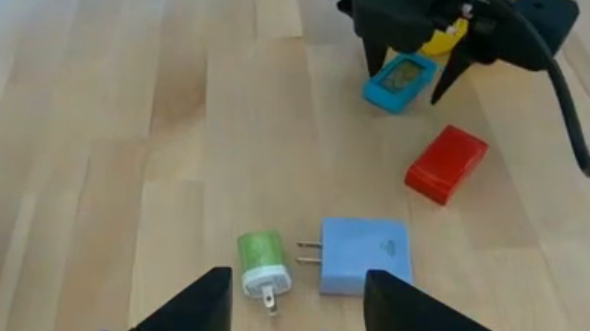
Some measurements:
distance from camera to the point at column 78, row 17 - 50.9 centimeters
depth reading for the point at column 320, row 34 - 49.6 centimeters
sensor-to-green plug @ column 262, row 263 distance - 30.1 centimeters
